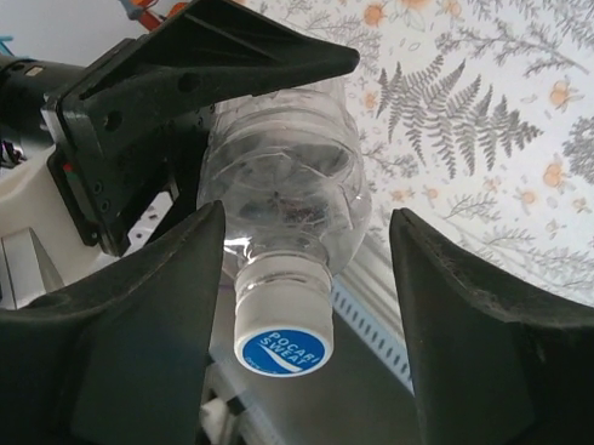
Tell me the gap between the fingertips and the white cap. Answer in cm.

about 3.7 cm

